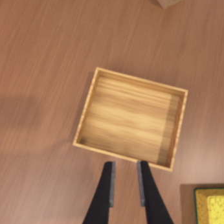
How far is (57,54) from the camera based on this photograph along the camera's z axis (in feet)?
0.900

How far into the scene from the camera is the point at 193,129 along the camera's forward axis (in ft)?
0.824

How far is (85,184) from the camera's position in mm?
246

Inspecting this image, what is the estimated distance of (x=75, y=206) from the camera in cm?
24.2

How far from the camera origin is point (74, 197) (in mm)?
244

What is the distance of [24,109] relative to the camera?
264mm

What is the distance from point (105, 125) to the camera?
25.3cm

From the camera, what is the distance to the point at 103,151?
0.738 feet

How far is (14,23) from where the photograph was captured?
0.932ft
